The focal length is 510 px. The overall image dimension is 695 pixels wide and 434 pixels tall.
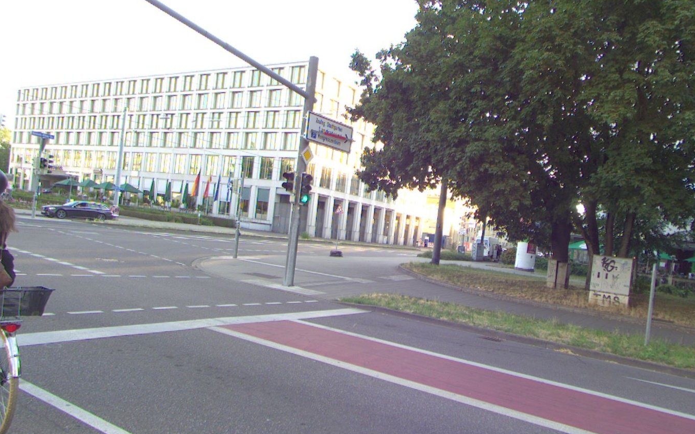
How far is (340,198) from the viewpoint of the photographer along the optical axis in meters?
77.4

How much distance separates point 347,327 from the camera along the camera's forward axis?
9170mm

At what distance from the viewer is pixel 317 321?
9.50 m

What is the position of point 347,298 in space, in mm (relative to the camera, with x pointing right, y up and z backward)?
(18, -2037, -13130)

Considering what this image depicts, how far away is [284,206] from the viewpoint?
232ft

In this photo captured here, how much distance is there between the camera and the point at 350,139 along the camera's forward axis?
15.8 metres

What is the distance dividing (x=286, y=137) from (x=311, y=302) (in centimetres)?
6158

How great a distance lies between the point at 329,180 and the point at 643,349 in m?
66.9

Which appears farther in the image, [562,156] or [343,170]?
[343,170]

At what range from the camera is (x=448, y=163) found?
14.7 metres

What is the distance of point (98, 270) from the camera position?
13186 millimetres

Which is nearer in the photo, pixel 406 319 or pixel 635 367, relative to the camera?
pixel 635 367

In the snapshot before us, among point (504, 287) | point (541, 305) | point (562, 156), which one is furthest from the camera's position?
point (504, 287)

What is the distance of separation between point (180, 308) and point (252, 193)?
65931 millimetres

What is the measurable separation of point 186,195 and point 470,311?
70.4 meters

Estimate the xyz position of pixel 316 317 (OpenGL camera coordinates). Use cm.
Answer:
(-62, -191, -1006)

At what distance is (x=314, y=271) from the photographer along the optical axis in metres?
19.5

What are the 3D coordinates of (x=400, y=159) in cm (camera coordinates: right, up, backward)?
(188, 196, -1800)

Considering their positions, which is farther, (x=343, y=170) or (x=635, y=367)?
(x=343, y=170)

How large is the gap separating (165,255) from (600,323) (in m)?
15.0

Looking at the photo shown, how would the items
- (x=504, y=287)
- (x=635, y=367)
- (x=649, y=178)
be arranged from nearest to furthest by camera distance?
(x=635, y=367) → (x=649, y=178) → (x=504, y=287)

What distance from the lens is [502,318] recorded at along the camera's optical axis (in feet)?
40.1

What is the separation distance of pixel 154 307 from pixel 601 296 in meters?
12.9
